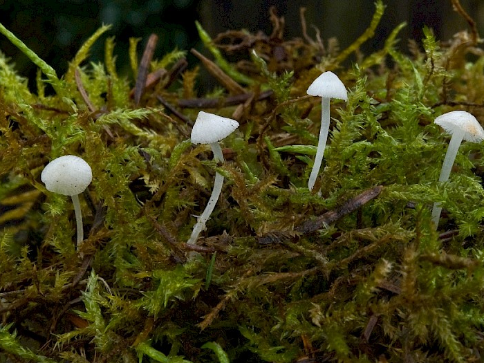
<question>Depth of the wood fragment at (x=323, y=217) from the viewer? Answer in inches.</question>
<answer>5.0</answer>
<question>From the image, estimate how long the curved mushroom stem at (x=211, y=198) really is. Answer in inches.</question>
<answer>0.8</answer>
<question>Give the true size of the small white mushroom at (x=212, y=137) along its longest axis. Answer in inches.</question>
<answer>1.0</answer>
